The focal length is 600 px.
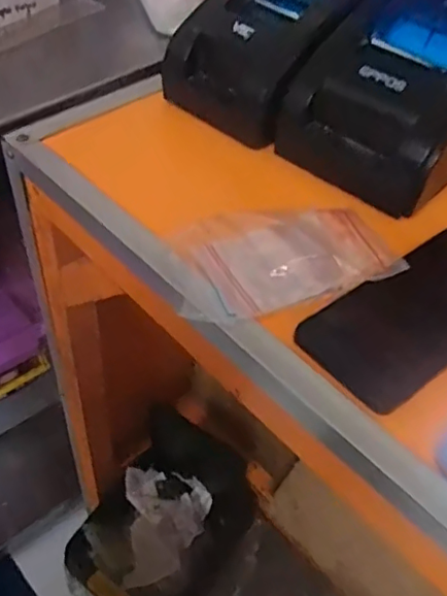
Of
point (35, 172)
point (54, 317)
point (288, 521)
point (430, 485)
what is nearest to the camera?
point (430, 485)

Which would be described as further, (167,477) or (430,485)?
(167,477)

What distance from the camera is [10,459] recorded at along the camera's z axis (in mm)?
1100

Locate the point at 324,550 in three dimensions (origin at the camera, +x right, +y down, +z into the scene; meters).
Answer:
(0.125, 0.318, 0.745)

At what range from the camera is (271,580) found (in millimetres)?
1043

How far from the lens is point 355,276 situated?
398 mm

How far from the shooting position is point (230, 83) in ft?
1.630

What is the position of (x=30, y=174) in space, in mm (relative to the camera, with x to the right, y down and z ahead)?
(-163, -102, 497)

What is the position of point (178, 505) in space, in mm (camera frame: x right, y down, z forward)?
(-66, 299, 836)

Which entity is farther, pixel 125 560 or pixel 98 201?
pixel 125 560

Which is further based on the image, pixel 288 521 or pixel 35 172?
pixel 288 521

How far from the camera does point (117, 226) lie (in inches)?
17.29

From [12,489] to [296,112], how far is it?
904mm

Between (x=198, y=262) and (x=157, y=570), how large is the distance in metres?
0.528

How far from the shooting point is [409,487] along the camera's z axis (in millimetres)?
316

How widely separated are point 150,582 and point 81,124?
572 mm

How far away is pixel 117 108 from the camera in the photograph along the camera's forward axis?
1.775 ft

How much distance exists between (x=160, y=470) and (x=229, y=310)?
56.4 centimetres

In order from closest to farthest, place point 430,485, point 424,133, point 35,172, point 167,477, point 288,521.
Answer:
point 430,485 < point 424,133 < point 35,172 < point 288,521 < point 167,477

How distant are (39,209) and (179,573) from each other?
0.536 metres

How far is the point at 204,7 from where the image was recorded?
1.701 feet

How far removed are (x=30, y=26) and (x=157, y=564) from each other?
2.194 ft

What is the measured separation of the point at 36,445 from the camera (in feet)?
3.677
